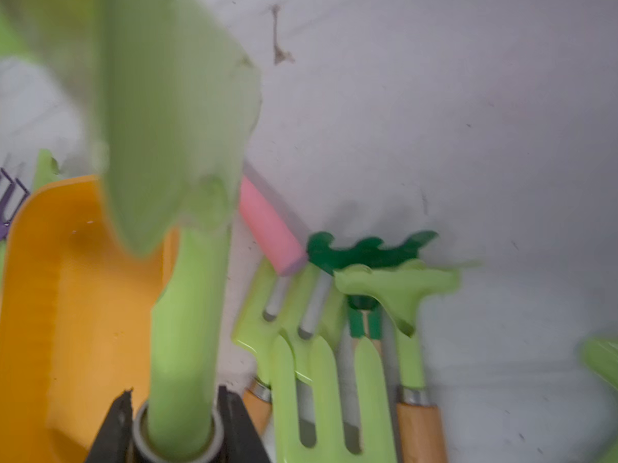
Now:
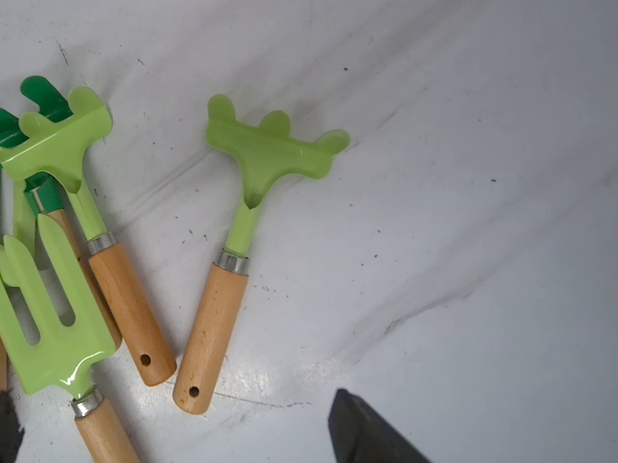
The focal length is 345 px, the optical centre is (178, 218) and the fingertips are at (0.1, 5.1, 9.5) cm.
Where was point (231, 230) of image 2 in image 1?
out of view
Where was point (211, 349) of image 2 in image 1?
out of view
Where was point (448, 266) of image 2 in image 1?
out of view
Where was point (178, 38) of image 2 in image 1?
[569, 239]
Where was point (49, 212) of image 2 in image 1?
[373, 339]
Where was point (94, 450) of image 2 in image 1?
out of view
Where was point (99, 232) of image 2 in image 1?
[418, 385]
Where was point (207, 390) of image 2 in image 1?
out of view
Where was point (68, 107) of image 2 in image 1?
[416, 251]
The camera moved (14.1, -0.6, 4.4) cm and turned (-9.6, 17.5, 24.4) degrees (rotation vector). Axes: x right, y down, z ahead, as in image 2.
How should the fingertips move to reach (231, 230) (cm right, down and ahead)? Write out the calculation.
Match in image 1: out of view, so can't triangulate
Depth by eye ≈ 19.7 cm
Right of the camera = (x - centre x) * depth / focal length = (231 - 178) * 19.7 / 345 = 3.0 cm
Down from the camera = (y - centre y) * depth / focal length = (230 - 218) * 19.7 / 345 = 0.7 cm
From the fingertips = (right, down, depth) - fingertips = (3.0, 0.7, 19.7) - (0.1, 5.1, 9.5) = (2.9, -4.4, 10.2) cm
Between the fingers? no
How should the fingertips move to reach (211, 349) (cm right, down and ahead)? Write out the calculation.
Match in image 1: out of view, so can't triangulate
Depth by eye ≈ 19.2 cm
Right of the camera ≈ 1.9 cm
Down from the camera ≈ 6.8 cm
From the fingertips = (right, down, depth) - fingertips = (1.9, 6.8, 19.2) - (0.1, 5.1, 9.5) = (1.8, 1.7, 9.7) cm
Between the fingers? no
